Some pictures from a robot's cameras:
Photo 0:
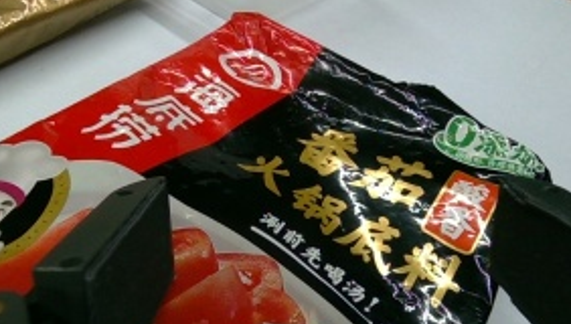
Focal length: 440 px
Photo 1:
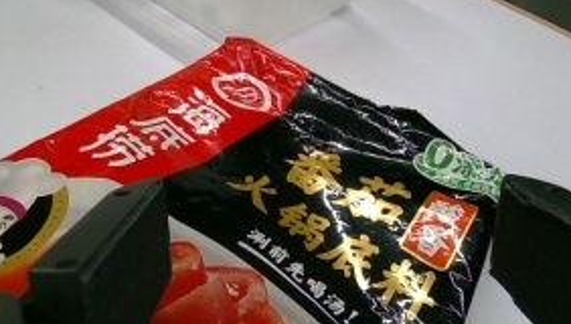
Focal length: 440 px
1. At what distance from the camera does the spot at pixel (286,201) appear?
6.1 inches
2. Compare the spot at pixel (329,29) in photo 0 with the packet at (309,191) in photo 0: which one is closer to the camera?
the packet at (309,191) in photo 0
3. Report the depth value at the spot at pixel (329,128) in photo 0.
6.6 inches
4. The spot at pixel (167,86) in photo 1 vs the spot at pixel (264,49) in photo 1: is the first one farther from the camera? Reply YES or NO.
NO
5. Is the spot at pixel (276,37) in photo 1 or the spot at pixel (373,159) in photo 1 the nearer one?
the spot at pixel (373,159) in photo 1
